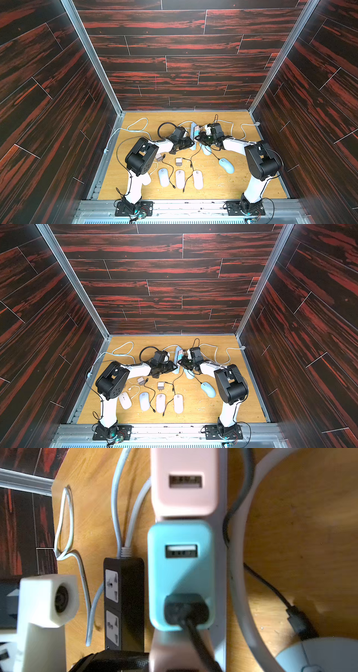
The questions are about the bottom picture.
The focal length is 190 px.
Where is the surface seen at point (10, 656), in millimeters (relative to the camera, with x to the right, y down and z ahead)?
(-104, 56, 112)

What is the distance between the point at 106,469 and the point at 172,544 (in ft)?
0.894

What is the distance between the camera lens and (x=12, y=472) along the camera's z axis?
1.836 feet

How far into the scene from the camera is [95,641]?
0.350m

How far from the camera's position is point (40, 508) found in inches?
24.80

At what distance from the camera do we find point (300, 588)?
109mm

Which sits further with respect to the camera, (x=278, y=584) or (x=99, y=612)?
(x=99, y=612)

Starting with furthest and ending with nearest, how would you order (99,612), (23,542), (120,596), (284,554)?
(23,542) > (99,612) > (120,596) > (284,554)

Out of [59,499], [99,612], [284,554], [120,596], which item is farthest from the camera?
[59,499]

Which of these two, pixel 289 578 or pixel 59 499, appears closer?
pixel 289 578

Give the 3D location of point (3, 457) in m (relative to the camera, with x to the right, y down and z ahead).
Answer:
(-0.469, -0.253, 0.497)

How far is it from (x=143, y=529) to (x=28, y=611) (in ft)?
0.455

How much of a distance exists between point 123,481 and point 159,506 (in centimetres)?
20.6

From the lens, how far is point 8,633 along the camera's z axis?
11.0 cm

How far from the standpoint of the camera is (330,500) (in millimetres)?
99

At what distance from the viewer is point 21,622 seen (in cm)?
10.7

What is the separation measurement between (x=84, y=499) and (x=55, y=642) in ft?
1.014

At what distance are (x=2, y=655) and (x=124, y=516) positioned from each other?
0.181 m

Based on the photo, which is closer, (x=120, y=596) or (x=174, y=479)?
(x=174, y=479)

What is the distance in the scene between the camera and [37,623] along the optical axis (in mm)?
109

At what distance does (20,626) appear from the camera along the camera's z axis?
0.352 ft

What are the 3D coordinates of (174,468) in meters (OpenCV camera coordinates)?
(-0.002, -0.032, 0.071)

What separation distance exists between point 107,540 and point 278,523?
24.9 centimetres
